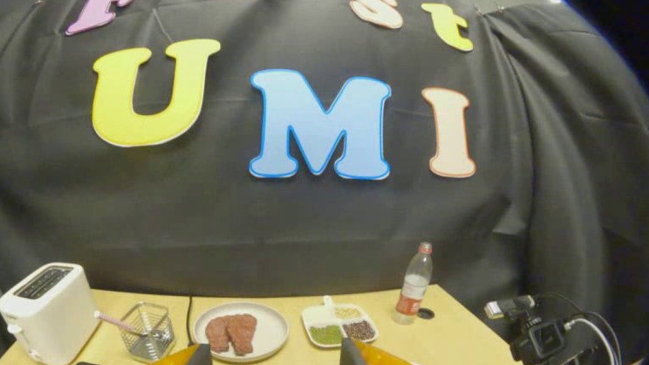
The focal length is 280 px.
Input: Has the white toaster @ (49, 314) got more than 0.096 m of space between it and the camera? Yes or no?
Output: Yes.
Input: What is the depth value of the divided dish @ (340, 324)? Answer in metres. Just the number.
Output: 0.55
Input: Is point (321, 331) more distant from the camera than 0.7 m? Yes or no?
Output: No.
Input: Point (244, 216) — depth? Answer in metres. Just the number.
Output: 0.66
